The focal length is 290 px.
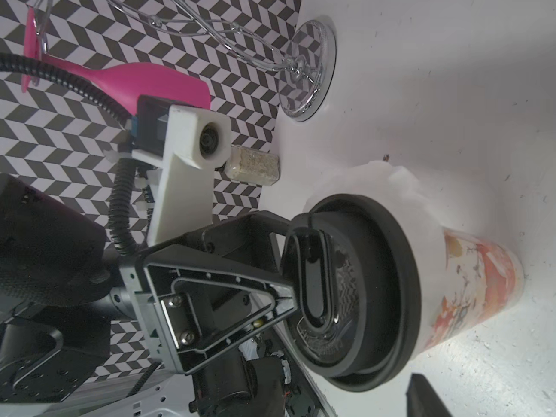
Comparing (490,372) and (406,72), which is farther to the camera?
(406,72)

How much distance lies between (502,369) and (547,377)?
29 millimetres

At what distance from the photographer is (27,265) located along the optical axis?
19.3 cm

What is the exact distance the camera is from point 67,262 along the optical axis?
8.16 inches

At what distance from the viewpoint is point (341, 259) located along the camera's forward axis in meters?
0.117

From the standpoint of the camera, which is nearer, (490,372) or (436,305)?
(436,305)

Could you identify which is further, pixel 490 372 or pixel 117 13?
pixel 117 13

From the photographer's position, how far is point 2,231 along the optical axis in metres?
0.187

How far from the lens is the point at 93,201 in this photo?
1.853ft

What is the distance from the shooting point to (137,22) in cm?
49.7

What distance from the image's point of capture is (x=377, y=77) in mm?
353

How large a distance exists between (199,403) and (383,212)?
38.2 centimetres

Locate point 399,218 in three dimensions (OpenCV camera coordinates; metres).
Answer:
(0.051, 0.004, 0.114)

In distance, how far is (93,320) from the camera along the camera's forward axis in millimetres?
249

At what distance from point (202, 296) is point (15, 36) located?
47.8 centimetres

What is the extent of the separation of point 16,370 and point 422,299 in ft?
0.946

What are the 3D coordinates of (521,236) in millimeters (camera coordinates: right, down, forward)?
(196, 21, 206)
